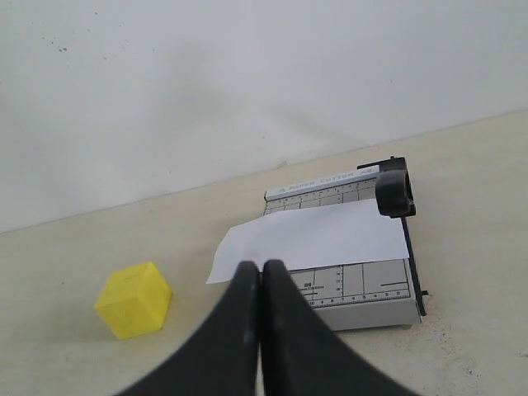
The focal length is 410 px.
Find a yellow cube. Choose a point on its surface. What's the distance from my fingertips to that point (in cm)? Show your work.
Where the fingertips would meet: pixel (260, 288), depth ≈ 12.0 cm
Yellow cube: pixel (134, 297), depth ≈ 47.3 cm
Ahead = object depth − fingertip depth = 47.3 − 12.0 = 35.3 cm
Right of the fingertips ≈ -14.7 cm
Down from the fingertips ≈ 10.3 cm
Distance = √(ahead² + right² + down²) = √(35.3² + (-14.7)² + 10.3²) = 39.6 cm
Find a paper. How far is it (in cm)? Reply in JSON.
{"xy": [349, 233], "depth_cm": 45.3}
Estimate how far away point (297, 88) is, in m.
0.65
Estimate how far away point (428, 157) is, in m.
0.59
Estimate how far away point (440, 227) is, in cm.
46.3
